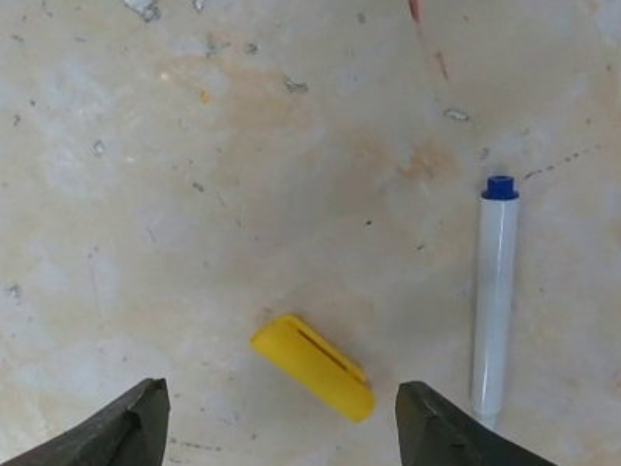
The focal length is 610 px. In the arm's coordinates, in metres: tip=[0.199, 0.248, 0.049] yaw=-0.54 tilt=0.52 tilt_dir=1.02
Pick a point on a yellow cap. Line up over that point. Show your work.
Yellow cap: pixel (287, 340)
Going straight down, the gripper lands at: (284, 330)
Offset right in the picture ≈ 0.001 m
Offset up in the picture ≈ -0.003 m
Picture right, in the arm's axes = (cos(yaw), sin(yaw)) = (cos(-0.54), sin(-0.54)) = (0.858, -0.514)
Picture up, in the arm's axes = (-sin(yaw), cos(yaw)) = (0.514, 0.858)
Move = offset right × picture right + offset up × picture up = 0.001 × (0.858, -0.514) + (-0.003) × (0.514, 0.858) = (-0.001, -0.003) m
New position = tip + move = (0.199, 0.248) + (-0.001, -0.003) = (0.198, 0.245) m
Distance to move = √((-0.001)² + (-0.003)²) = 0.003 m
Already lined up (within 0.02 m)? 0.003 < 0.02, so yes
